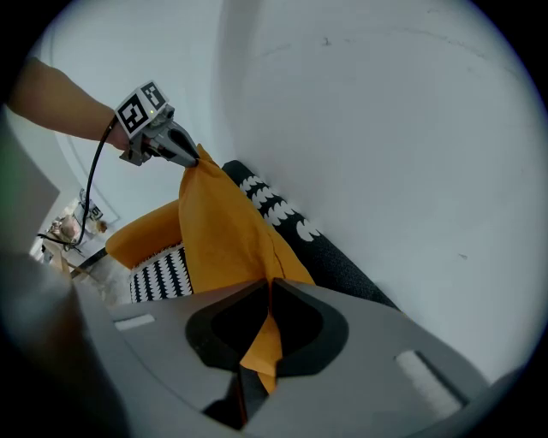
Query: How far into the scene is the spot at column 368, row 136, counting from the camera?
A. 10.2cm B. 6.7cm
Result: A
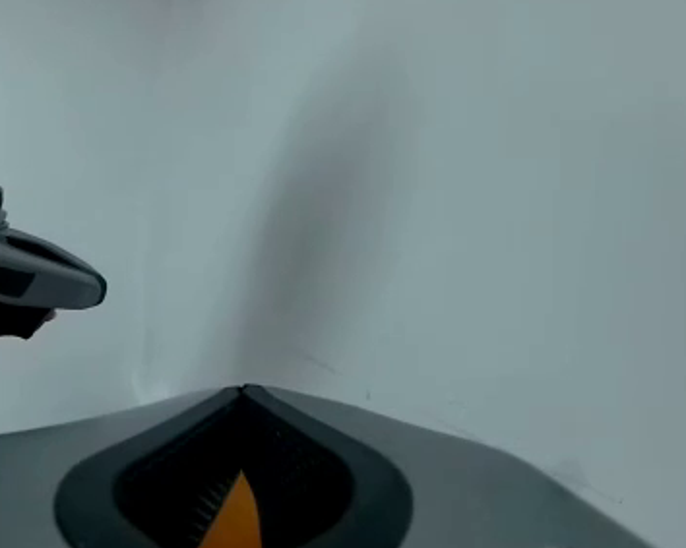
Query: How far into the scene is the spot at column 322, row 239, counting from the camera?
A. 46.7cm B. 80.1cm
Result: A
